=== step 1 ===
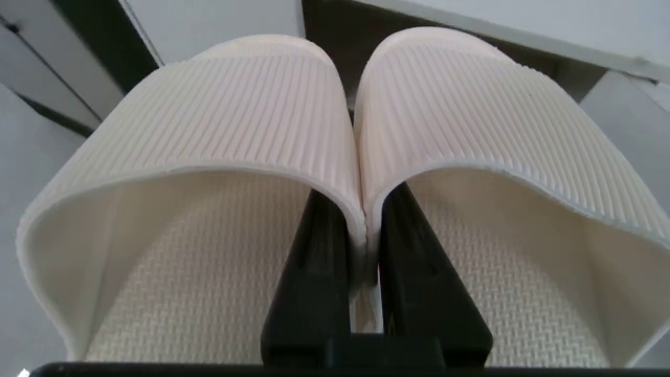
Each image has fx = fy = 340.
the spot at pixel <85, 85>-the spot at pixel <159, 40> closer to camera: The spot at pixel <159, 40>
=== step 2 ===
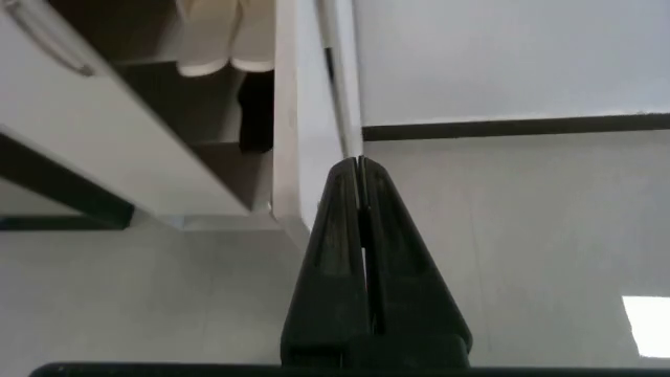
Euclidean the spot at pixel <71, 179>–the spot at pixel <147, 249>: 29.0 cm
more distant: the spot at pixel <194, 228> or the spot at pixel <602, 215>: The spot at pixel <194, 228>
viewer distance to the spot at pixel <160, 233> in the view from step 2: 108.2 cm
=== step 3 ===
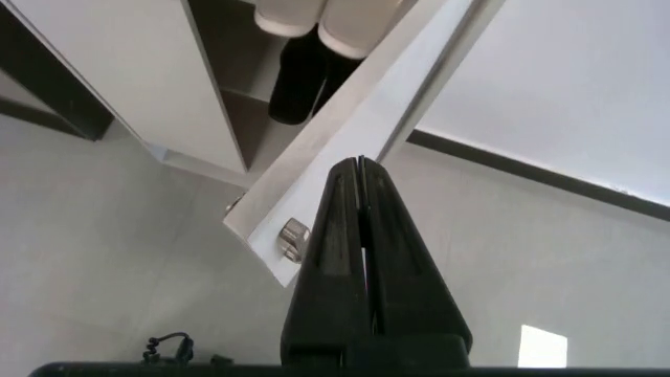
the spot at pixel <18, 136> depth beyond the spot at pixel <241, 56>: 26.9 cm
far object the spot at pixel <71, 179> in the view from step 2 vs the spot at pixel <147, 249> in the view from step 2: The spot at pixel <147, 249> in the view from step 2
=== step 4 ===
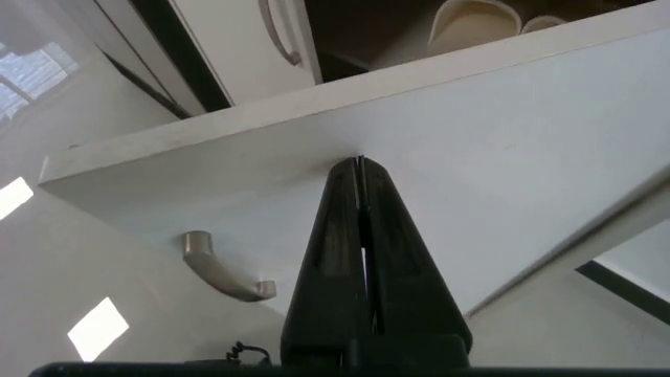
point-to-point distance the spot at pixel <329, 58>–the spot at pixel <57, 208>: 122.6 cm
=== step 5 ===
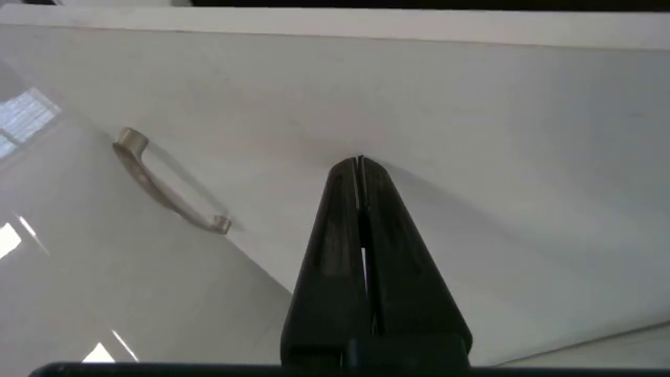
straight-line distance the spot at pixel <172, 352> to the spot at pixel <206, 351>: 9.2 cm
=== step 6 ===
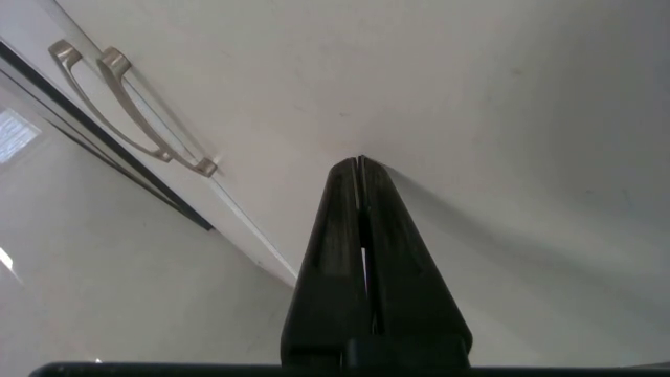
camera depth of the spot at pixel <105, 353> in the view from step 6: 91.5 cm
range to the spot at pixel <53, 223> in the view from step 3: 91.0 cm
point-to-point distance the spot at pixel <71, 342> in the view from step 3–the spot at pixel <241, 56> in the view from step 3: 81.7 cm
